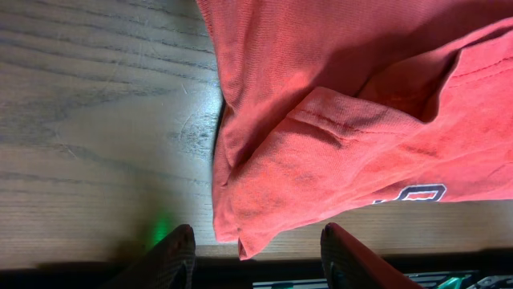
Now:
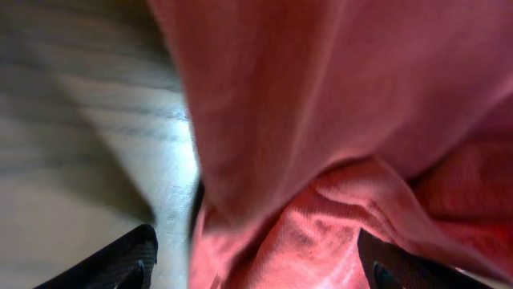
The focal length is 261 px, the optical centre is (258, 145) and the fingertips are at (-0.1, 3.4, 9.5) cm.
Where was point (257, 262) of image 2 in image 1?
[250, 161]
